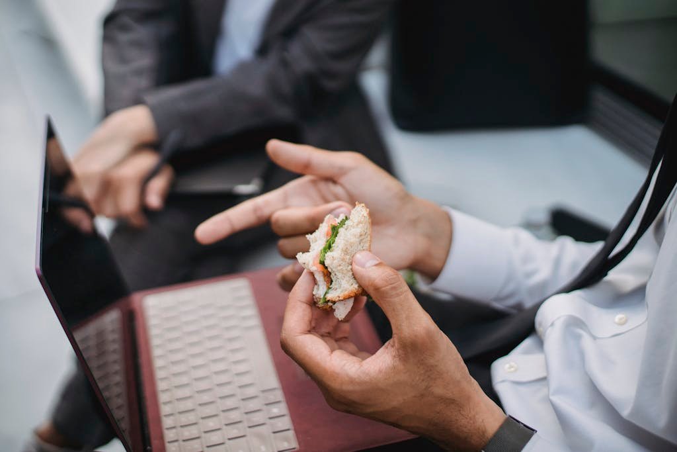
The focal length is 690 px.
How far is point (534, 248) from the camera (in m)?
0.576
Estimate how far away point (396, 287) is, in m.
0.396
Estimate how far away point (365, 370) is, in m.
0.404
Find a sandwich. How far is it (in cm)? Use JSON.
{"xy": [337, 258], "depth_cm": 43.6}
